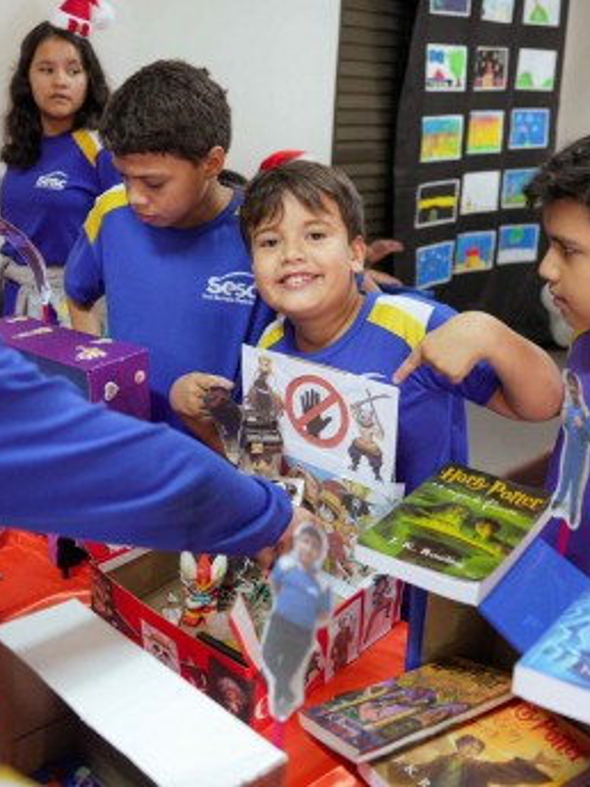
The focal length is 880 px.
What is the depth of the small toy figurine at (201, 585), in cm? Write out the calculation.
Edges: (195, 554), (195, 628)
Physical size: about 9.3 cm
Size in pixels = 628 - 554 = 74 px
Depth = focal length * physical size / size in pixels = 880 * 9.3 / 74 = 110.6 cm
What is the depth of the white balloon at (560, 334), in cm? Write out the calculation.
Edges: (554, 316), (568, 348)
Physical size: about 18.5 cm
Size in pixels = sqrt((568 - 554)^2 + (348 - 316)^2) = 35 px
Depth = focal length * physical size / size in pixels = 880 * 18.5 / 35 = 465.1 cm
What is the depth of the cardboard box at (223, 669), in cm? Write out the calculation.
Edges: (91, 590), (397, 625)
Physical size: about 36.8 cm
Size in pixels = sqrt((397 - 91)^2 + (625 - 590)^2) = 308 px
Depth = focal length * physical size / size in pixels = 880 * 36.8 / 308 = 105.1 cm
